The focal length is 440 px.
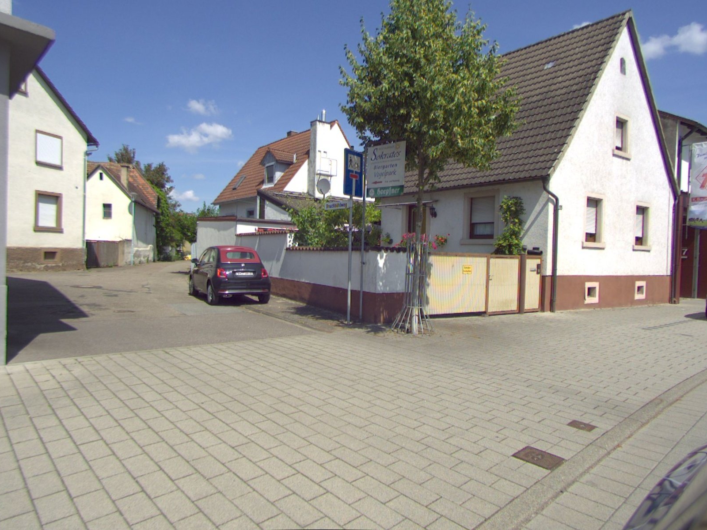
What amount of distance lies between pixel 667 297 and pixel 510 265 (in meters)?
8.88

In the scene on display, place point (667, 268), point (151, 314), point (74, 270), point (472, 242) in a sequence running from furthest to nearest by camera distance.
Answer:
point (74, 270) > point (667, 268) > point (472, 242) > point (151, 314)

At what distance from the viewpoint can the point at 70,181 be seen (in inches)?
799

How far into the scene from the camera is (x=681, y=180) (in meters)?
17.0

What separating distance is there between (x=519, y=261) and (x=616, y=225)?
478 centimetres

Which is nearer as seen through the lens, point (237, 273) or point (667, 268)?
point (237, 273)

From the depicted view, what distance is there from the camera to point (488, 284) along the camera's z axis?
36.2 feet

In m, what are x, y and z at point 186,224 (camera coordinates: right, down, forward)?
(-8.38, -1.94, 21.50)

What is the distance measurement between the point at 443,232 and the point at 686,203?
949cm

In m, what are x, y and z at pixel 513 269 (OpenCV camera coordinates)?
(4.06, 0.12, 11.51)

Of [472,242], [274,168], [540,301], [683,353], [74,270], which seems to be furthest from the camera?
[274,168]

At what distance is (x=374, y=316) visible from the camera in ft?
29.9

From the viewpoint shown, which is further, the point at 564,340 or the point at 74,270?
the point at 74,270

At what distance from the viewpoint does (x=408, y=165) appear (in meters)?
9.62

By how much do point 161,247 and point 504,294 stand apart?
1559 inches

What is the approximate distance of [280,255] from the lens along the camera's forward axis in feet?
42.7

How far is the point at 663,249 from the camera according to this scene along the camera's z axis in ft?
53.1

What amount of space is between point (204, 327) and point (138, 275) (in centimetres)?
1372

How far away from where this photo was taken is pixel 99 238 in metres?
27.2

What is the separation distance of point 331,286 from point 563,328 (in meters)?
5.06

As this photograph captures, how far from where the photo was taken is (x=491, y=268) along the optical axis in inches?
434

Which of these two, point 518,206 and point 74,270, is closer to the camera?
point 518,206

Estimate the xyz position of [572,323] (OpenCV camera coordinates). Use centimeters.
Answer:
(486, 126, 1013)
